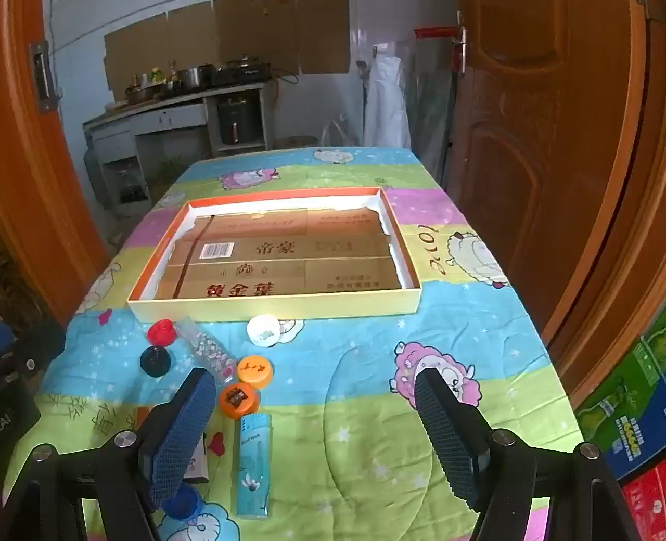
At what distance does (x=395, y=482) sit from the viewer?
7.22 inches

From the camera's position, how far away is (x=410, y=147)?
60.18 inches

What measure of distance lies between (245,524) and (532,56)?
3.007 feet

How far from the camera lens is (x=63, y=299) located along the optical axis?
301 mm

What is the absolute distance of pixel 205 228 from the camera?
1.464ft

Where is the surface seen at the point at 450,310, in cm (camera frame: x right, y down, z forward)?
(12.2, 4.0, 31.4)

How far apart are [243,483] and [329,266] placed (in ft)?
0.81

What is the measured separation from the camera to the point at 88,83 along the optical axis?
1.65 m

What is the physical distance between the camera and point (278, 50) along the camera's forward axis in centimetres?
176.5

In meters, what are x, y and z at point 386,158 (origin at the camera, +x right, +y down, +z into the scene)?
(0.121, -0.250, 0.680)

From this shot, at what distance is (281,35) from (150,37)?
0.95m

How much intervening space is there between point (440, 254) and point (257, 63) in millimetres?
1651

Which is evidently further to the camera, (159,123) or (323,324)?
(159,123)

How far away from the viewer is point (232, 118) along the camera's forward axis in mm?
1666

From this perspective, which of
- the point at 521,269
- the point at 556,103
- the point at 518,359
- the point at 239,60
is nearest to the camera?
the point at 518,359

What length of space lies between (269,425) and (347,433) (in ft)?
0.19

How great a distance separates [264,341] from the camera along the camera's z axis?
285 millimetres

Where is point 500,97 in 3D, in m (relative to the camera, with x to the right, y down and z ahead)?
(0.470, -0.486, 0.711)

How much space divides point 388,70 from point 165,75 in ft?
5.22

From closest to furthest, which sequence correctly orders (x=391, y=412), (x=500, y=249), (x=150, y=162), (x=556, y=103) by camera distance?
(x=391, y=412), (x=556, y=103), (x=500, y=249), (x=150, y=162)

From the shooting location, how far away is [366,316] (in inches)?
12.16

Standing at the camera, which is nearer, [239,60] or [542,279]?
[542,279]

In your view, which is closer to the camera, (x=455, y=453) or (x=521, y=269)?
(x=455, y=453)
